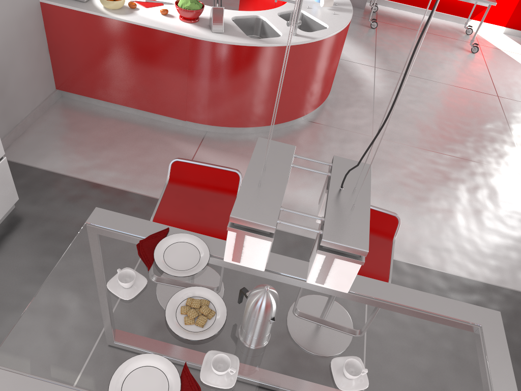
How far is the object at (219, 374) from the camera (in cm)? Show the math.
Opposite edges: (201, 366), (237, 374)
True span ≈ 12.1 cm
Span in the image = √((237 − 201)² + (374 − 366)²) = 37 px
Focal length ≈ 450 px
Distance from the camera = focal length × true span / span in the image = 450 × 12.1 / 37 = 147.2 cm
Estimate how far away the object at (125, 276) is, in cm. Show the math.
Opposite edges: (126, 267), (126, 288)
True span ≈ 7.5 cm
Span in the image = 288 − 267 = 21 px
Distance from the camera = focal length × true span / span in the image = 450 × 7.5 / 21 = 160.7 cm
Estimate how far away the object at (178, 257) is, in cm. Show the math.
Opposite edges: (153, 254), (209, 254)
True span ≈ 21.8 cm
Span in the image = 209 − 153 = 56 px
Distance from the camera = focal length × true span / span in the image = 450 × 21.8 / 56 = 175.2 cm
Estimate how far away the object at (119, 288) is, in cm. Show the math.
Opposite edges: (137, 271), (116, 295)
True span ≈ 11.6 cm
Span in the image = √((137 − 116)² + (295 − 271)²) = 32 px
Distance from the camera = focal length × true span / span in the image = 450 × 11.6 / 32 = 163.1 cm
